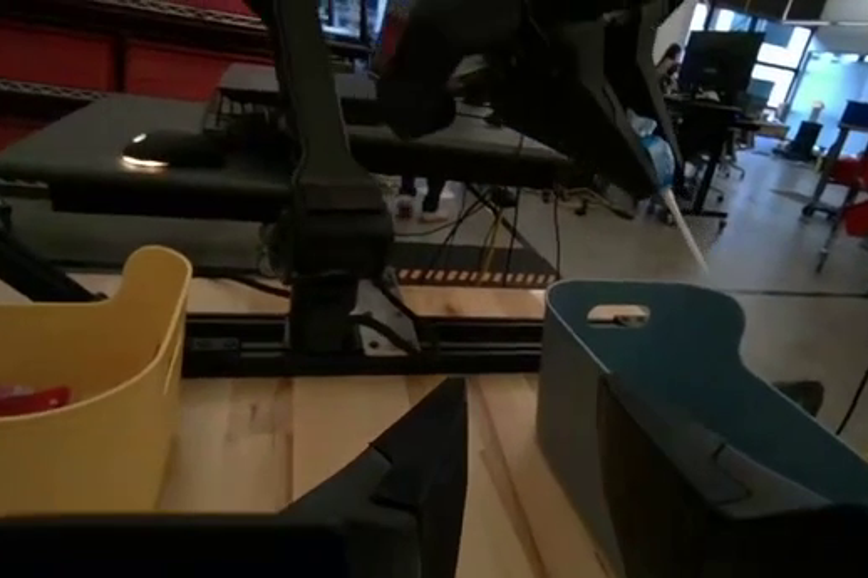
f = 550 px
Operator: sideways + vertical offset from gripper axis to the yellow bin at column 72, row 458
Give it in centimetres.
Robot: left by 17.8; down by 8.5
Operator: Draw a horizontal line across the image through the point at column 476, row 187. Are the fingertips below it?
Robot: yes
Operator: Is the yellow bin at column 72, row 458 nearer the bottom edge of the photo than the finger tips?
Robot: yes
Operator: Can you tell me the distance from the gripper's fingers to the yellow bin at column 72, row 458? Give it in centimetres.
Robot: 21.8
